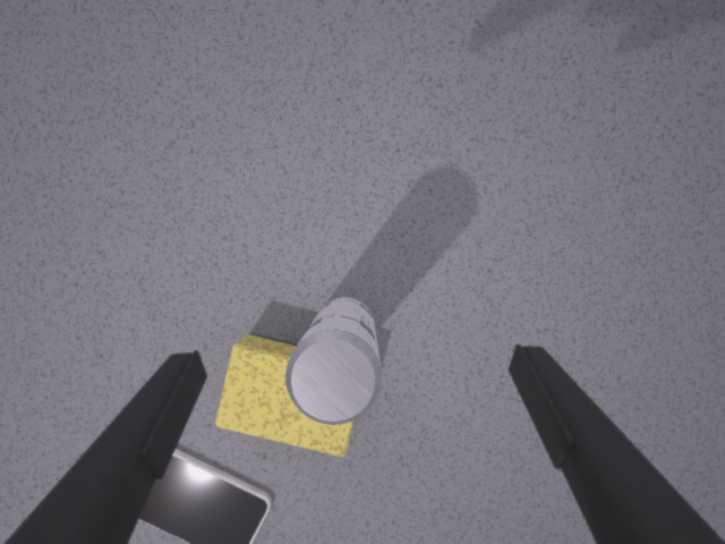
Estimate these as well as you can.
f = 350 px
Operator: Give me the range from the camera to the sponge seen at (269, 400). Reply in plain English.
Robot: I'd say 282 millimetres.
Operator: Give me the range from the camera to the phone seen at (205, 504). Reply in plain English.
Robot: I'd say 323 millimetres.
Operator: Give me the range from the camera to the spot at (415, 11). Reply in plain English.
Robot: I'd say 301 millimetres.
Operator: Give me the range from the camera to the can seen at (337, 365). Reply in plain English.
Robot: I'd say 185 millimetres.
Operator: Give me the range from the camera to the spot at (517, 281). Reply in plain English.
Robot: I'd say 317 millimetres.
